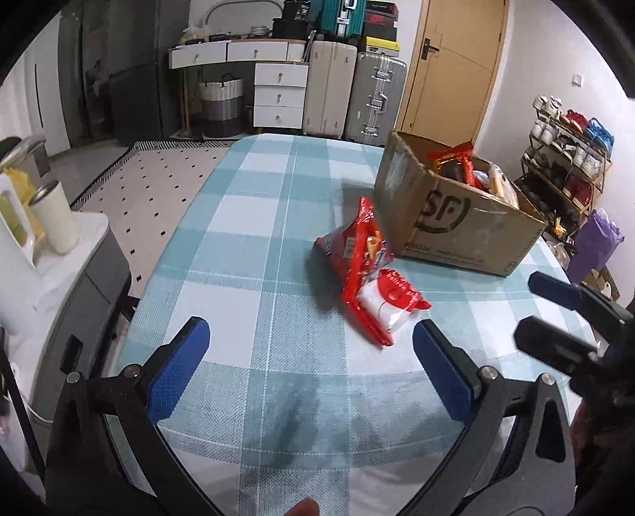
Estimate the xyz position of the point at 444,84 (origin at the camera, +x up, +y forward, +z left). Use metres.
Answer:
(1.798, 1.899, -1.442)

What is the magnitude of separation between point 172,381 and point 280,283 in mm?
203

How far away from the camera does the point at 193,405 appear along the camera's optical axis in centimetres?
16.2

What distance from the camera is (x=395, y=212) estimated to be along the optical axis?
30.7 cm

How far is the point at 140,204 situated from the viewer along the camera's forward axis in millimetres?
1174

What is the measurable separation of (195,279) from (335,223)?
0.209 m

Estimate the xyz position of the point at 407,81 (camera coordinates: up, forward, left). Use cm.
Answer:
(176.6, 195.2, -100.1)

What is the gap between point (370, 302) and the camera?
231mm

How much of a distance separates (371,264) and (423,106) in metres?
2.735

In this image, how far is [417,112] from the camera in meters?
2.198

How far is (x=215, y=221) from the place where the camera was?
0.330 meters

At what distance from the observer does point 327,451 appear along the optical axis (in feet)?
0.495

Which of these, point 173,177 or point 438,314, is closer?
point 438,314

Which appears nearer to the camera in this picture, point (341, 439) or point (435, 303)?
point (341, 439)

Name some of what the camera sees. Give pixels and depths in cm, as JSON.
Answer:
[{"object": "brown corrugated cardboard box", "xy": [457, 222], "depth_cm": 25.8}, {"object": "red-and-white packet", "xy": [387, 308], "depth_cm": 22.8}, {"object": "table", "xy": [246, 254], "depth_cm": 29.4}, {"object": "red snack bag", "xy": [353, 246], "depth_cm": 22.6}]

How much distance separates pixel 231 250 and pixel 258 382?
0.167 metres

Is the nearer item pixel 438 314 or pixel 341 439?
pixel 341 439

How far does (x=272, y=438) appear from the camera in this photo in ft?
0.507
